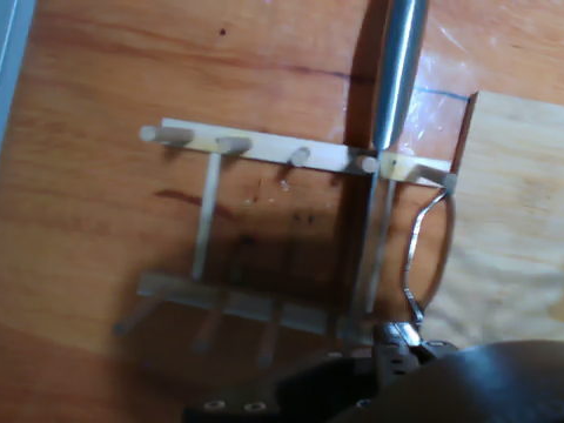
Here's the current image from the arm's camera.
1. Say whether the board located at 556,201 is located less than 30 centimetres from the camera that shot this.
no
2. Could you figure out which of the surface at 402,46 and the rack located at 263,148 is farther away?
the rack located at 263,148
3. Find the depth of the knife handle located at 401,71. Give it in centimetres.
29.4 centimetres
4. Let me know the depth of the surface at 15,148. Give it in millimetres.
419 millimetres
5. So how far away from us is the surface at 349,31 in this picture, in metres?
0.390 metres
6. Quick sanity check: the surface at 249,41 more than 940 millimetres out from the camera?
no
